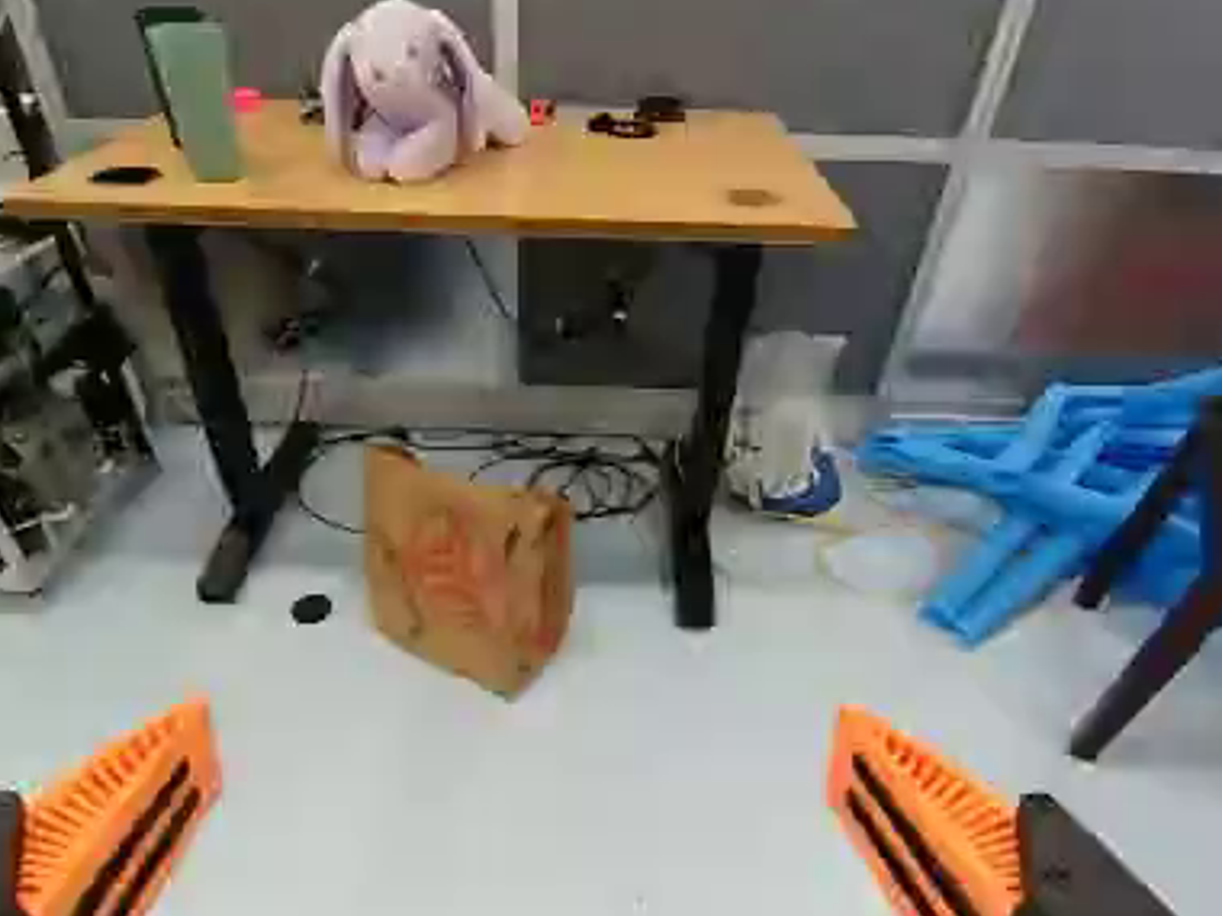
When the plush rabbit at <410, 91> is dragged toward the photo's centre, which side of it trails, right or left? -> left
Once the photo is flipped left to right, which side of the frame holds the plush rabbit at <410, 91>, left or right? -> right
